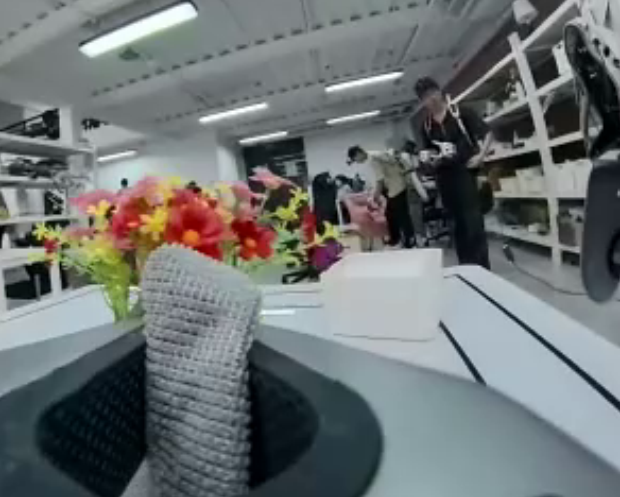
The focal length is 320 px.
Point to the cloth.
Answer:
(196,383)

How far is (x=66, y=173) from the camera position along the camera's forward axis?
2868 millimetres

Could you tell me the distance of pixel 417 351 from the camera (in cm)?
34.9

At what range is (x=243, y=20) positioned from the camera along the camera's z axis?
293.2 cm

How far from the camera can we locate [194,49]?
3.306 metres

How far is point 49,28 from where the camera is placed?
1.742 metres

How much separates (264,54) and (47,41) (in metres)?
2.684

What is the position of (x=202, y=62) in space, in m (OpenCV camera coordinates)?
(-1.321, -2.488, 3.661)

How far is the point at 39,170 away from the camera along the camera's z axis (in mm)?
2528

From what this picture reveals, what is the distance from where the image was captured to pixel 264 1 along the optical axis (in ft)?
8.780

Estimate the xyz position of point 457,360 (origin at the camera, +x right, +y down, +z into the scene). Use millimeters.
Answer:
(140, 105, 317)

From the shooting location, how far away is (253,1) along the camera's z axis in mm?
2617
